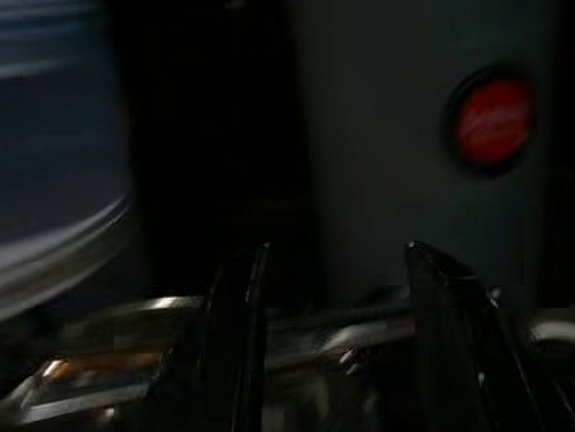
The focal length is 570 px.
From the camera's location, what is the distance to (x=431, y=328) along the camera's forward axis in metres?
0.092

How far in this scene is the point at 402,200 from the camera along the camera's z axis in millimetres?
238

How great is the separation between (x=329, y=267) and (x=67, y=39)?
16.5 centimetres

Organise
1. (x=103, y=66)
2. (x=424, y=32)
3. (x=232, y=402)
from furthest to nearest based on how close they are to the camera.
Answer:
1. (x=103, y=66)
2. (x=424, y=32)
3. (x=232, y=402)

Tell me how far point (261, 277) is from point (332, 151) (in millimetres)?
162

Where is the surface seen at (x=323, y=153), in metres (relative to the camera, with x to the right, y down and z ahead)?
(0.017, -0.028, 0.256)

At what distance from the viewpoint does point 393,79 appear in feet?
0.718

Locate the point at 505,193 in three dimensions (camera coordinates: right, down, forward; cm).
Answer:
(9.4, -1.0, 23.8)

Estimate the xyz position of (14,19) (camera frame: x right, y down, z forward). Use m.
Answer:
(-0.113, -0.082, 0.231)

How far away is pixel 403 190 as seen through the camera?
236mm

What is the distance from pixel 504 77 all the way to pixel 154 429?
0.198 meters

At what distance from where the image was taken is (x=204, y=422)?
0.222 ft

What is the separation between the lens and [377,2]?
0.690ft

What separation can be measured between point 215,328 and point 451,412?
0.114 feet

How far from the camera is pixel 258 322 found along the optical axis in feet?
0.269

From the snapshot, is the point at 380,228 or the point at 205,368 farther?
the point at 380,228

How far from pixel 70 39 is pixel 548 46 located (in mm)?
211

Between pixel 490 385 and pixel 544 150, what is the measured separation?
201mm

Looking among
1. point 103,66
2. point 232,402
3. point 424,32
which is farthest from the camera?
point 103,66

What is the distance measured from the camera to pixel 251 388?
0.239ft

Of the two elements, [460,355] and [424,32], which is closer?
[460,355]

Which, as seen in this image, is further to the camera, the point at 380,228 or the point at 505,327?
the point at 380,228

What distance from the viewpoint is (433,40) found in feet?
0.690
